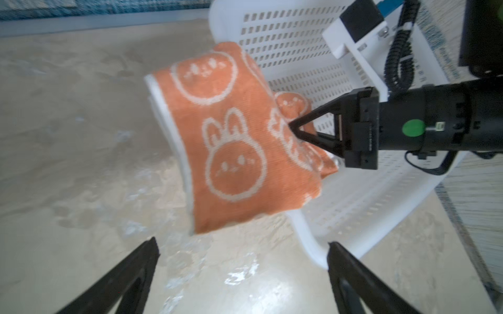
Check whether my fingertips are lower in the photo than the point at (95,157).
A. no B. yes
B
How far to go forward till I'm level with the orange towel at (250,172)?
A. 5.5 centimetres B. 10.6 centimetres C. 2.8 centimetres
A
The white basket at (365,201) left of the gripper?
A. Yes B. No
B
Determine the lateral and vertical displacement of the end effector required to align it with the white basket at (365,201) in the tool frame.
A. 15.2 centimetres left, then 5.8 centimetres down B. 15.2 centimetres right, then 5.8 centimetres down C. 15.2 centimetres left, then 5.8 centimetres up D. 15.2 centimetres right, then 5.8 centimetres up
B
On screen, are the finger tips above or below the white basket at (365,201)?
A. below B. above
A
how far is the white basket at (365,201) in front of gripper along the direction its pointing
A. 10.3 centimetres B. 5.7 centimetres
A
